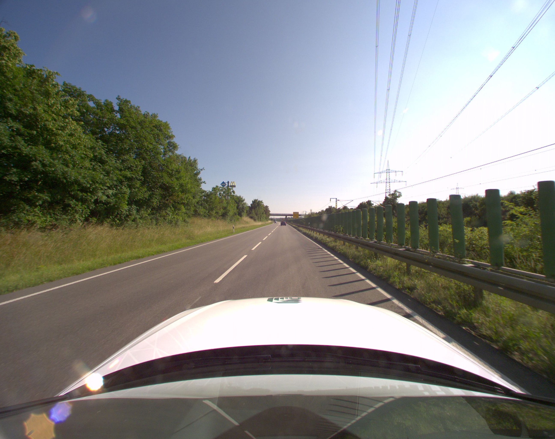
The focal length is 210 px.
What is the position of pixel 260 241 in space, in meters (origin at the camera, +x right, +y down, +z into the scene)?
(-1.68, 1.79, 16.66)

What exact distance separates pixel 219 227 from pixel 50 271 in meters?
23.1

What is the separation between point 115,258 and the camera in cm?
882

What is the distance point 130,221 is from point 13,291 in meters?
9.70

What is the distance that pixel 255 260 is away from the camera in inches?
327

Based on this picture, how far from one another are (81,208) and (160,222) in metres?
5.86

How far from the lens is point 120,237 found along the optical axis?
12.2 m

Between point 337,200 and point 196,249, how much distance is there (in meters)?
42.2

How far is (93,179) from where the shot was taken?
10.7m

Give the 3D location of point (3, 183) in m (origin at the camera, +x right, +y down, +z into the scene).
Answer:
(-11.95, -1.46, 8.92)

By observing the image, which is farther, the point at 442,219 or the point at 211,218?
the point at 442,219

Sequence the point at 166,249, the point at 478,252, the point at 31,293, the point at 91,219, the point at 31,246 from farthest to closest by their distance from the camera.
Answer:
the point at 91,219 → the point at 166,249 → the point at 31,246 → the point at 478,252 → the point at 31,293

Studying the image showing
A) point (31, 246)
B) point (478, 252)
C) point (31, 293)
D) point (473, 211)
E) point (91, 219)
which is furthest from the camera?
point (473, 211)

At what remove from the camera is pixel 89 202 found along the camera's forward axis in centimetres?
1144

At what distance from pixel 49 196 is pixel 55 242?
2.38m

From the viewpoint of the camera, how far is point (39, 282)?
535 cm

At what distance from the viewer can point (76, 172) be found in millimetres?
10033

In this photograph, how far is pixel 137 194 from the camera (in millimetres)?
14154

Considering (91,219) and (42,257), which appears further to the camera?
(91,219)

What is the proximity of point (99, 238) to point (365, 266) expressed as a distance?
12.3 metres

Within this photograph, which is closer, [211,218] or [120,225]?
[120,225]

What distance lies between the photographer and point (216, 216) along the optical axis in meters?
34.3

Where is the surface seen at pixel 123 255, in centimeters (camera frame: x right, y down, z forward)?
(-727, 170, 953)
